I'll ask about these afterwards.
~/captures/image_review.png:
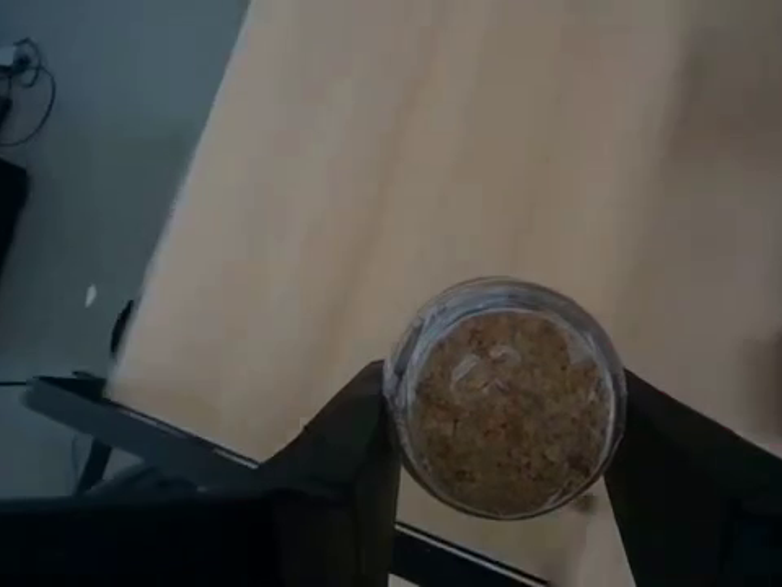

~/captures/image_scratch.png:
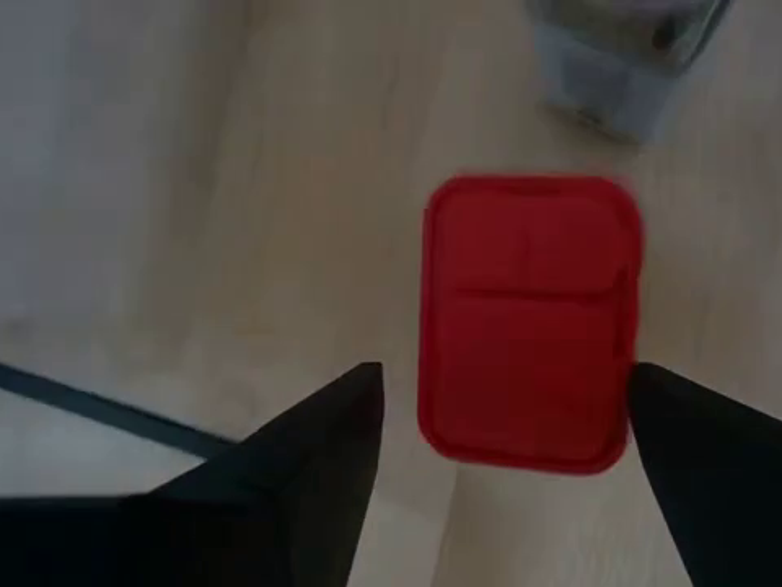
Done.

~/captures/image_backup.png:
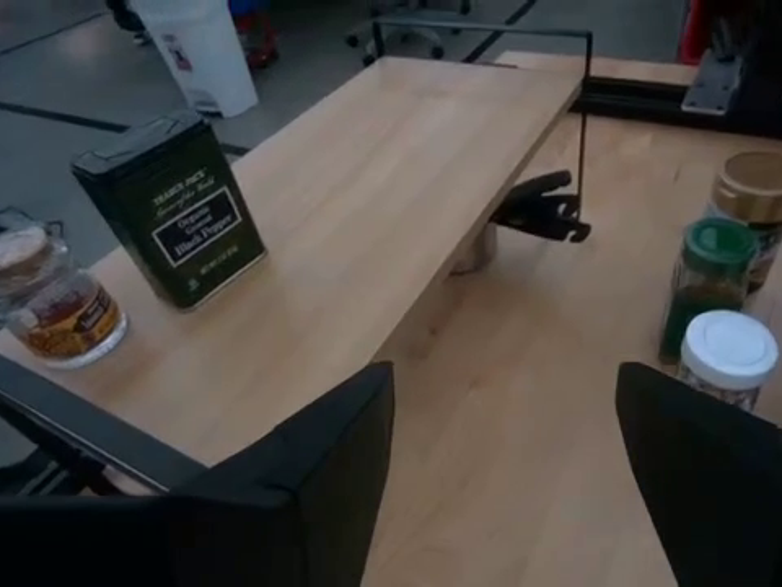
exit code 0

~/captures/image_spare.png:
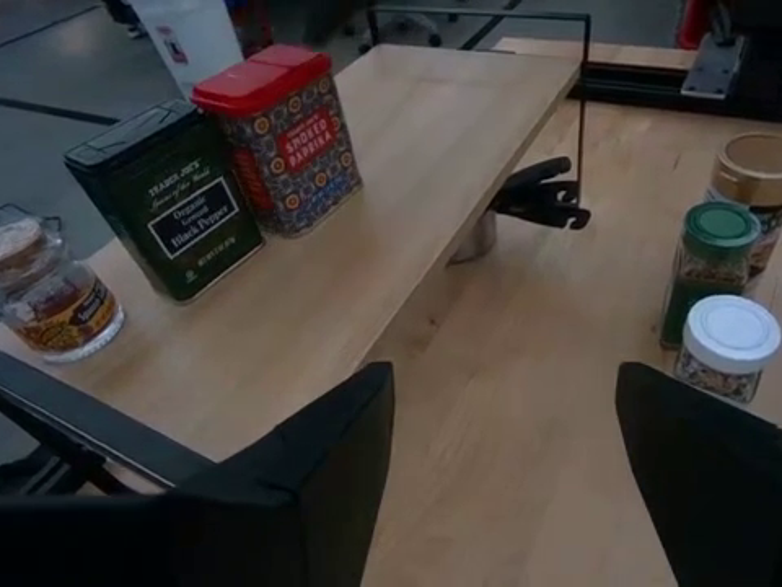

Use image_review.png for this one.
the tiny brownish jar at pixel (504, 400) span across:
3.5 cm.
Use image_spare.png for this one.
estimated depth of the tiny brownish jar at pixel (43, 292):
23.1 cm.
